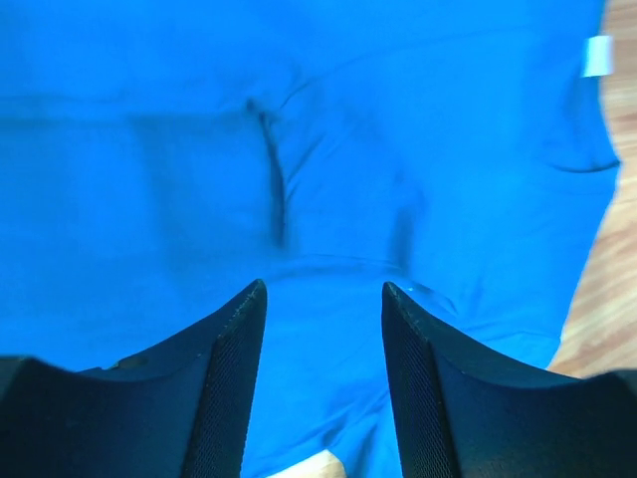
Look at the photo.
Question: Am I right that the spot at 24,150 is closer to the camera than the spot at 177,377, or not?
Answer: no

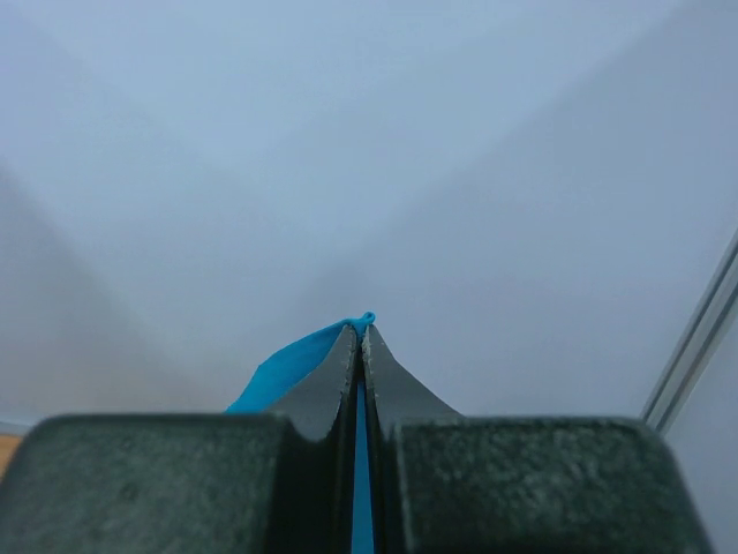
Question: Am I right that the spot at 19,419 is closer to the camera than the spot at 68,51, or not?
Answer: no

